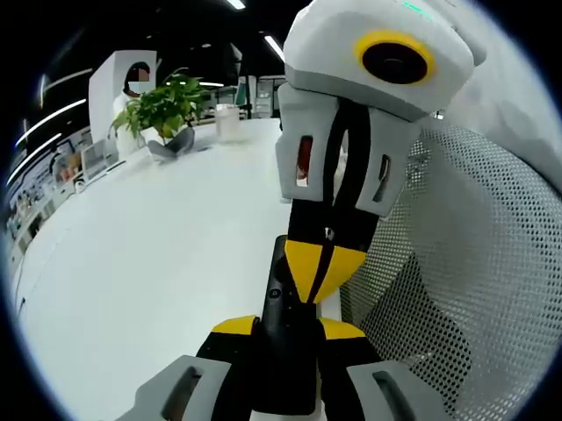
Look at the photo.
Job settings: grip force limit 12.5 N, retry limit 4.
Tell me if pixel (285, 341) is nearer to the camera than 20 centimeters. Answer in JSON. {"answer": true}
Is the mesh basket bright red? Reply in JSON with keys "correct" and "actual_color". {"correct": false, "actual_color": "grey"}
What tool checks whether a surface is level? A spirit level
What depth would a depth sensor at the camera report for the leafy plant at (162, 107) in centimetres? Answer in JSON. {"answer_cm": 39.2}
Tell me the distance from the viewpoint to the black remote at (285, 351). (Unit: centimetres) Answer in JSON. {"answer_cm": 9.0}
What depth would a depth sensor at the camera report for the white table at (149, 254) in centimetres? Answer in JSON. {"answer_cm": 17.4}
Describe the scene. A gripper with black and yellow fingertips is at a long black object above a white table. A grey mesh basket stands on the right, and a leafy potted plant sits further back on the left. The background looks like a large indoor workspace with bright strip lights on a dark ceiling.
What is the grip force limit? 12.5 N
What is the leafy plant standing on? The white table
